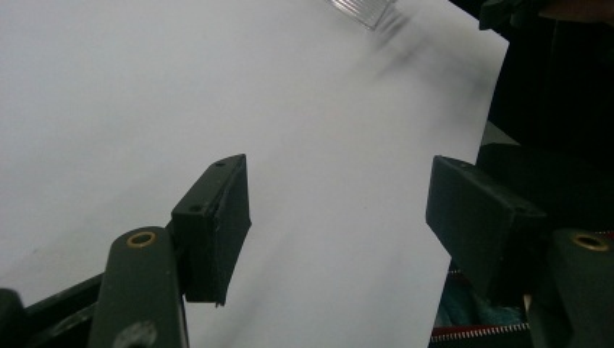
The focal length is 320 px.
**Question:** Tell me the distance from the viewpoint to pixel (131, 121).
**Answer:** Approximately 7.4 inches.

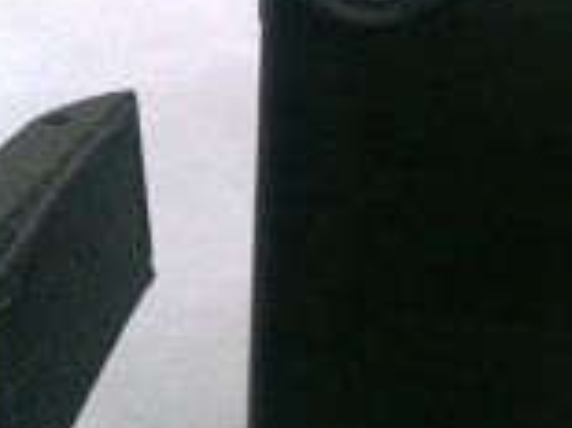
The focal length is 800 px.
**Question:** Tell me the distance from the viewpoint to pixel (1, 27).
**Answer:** Approximately 9.8 inches.

